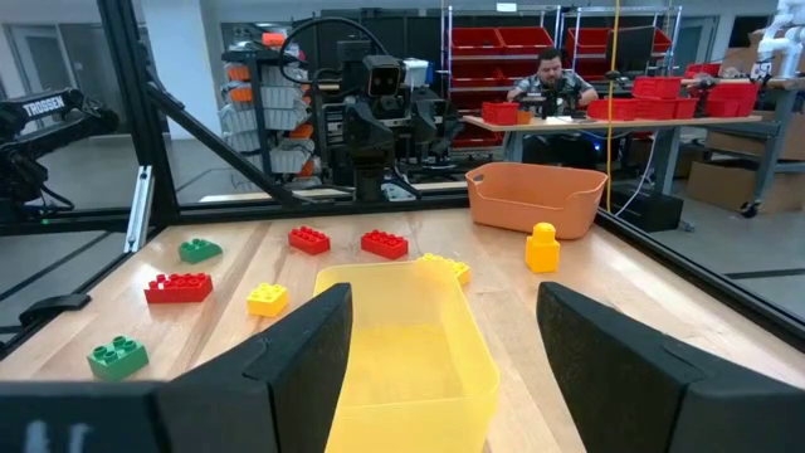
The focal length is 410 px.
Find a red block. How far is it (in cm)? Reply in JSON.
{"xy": [177, 288], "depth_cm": 45.0}
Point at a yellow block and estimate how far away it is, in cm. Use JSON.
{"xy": [267, 300], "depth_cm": 42.1}
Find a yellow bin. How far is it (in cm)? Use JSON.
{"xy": [425, 370], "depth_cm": 34.1}
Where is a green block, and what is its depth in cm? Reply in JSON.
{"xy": [116, 359], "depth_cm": 33.7}
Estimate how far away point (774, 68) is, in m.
2.64
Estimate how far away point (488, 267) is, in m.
0.52
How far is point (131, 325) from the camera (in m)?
0.41
